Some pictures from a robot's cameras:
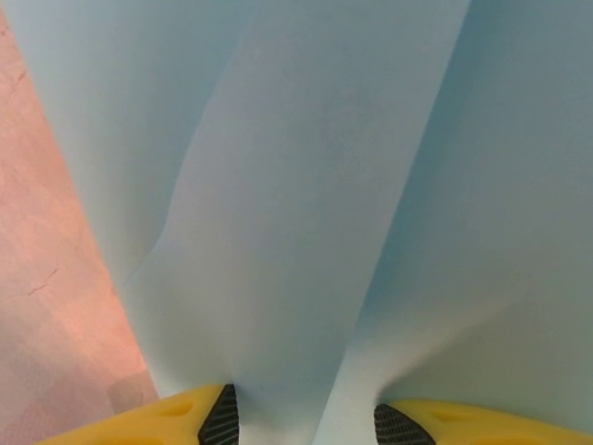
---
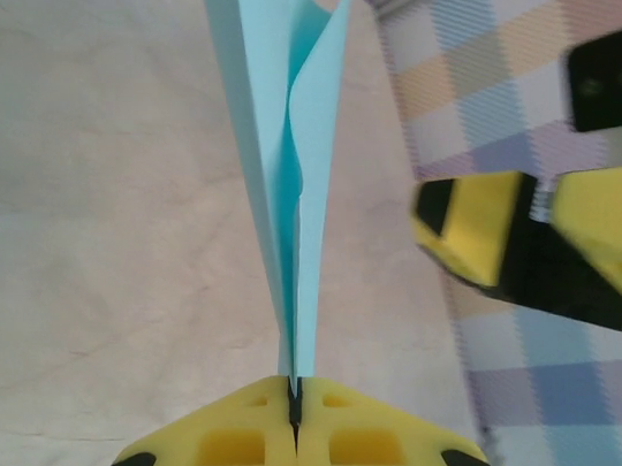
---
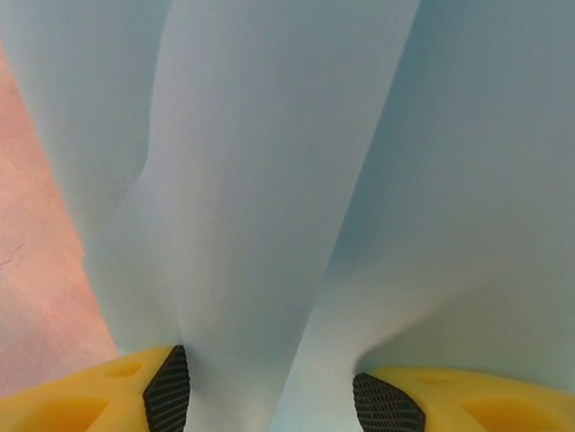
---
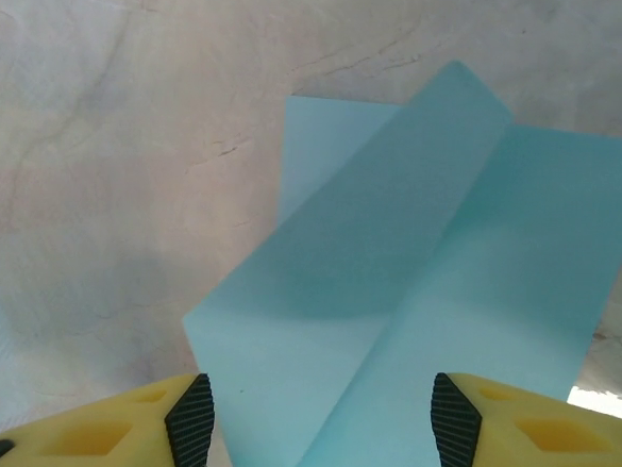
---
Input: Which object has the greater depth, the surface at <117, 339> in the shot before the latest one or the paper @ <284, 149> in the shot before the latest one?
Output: That would be the surface at <117, 339> in the shot before the latest one.
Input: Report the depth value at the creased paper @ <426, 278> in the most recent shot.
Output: I'd estimate 11.7 cm.
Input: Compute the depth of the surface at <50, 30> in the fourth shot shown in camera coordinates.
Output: Depth: 21.1 cm.
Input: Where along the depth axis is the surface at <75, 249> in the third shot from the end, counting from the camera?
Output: About 23.8 cm.
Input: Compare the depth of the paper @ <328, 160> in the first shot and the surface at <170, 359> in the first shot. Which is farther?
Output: The surface at <170, 359> in the first shot, by depth.
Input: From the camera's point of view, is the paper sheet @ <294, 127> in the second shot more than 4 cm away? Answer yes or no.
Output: yes
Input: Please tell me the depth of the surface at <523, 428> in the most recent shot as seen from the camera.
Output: The surface at <523, 428> in the most recent shot sits about 6.7 cm away.
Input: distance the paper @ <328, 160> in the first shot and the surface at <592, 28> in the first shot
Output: About 3.4 cm apart.
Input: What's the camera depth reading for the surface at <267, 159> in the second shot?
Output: 8.1 cm or so.
